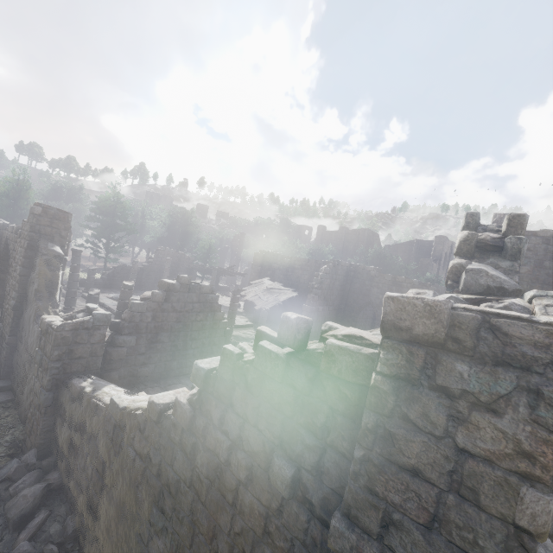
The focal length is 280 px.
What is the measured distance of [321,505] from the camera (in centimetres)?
311

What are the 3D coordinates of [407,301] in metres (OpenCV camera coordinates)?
(1.16, 0.23, 2.45)

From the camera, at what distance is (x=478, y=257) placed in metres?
3.76

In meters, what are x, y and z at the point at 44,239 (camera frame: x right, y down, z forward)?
(-9.60, -1.52, 11.44)

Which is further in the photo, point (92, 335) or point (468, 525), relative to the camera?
point (92, 335)

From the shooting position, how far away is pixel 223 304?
3120cm

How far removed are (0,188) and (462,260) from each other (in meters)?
34.0

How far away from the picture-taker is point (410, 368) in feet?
7.89

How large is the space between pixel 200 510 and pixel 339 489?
2660 mm

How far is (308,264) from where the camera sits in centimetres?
2638

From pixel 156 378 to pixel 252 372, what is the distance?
8.72 m

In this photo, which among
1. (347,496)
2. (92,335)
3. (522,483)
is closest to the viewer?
(522,483)

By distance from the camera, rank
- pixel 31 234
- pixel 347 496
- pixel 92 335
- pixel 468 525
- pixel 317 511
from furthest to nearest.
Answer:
pixel 31 234
pixel 92 335
pixel 317 511
pixel 347 496
pixel 468 525

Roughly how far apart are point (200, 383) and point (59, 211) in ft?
37.9

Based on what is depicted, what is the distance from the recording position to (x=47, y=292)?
1092cm

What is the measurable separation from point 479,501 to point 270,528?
8.63 ft

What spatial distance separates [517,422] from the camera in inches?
77.5

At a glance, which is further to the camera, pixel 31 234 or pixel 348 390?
pixel 31 234

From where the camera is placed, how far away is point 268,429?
366 centimetres

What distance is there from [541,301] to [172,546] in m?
6.36

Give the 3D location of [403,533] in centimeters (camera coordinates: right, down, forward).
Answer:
(108, 217, 234)

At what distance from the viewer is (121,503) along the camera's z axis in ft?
18.5

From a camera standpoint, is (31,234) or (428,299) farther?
(31,234)
